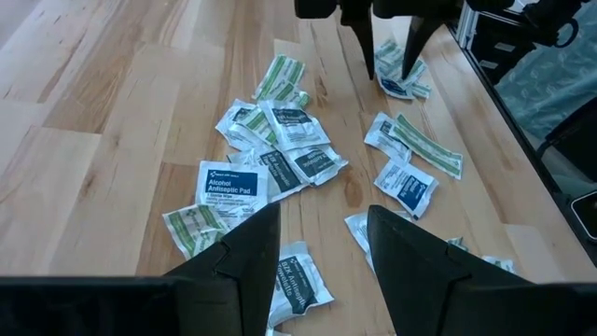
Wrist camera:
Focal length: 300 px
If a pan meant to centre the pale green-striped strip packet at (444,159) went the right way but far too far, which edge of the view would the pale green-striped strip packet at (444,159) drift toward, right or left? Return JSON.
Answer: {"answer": "left"}
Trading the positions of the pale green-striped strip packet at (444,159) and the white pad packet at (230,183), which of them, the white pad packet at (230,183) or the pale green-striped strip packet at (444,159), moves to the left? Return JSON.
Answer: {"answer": "the pale green-striped strip packet"}
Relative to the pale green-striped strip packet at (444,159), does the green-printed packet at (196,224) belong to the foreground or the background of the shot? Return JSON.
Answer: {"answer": "the foreground"}
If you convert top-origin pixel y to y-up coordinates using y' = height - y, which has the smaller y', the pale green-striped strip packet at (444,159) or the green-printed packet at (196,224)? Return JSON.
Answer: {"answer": "the green-printed packet"}
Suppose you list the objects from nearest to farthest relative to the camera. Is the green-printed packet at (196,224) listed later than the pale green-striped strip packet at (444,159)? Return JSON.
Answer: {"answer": "no"}
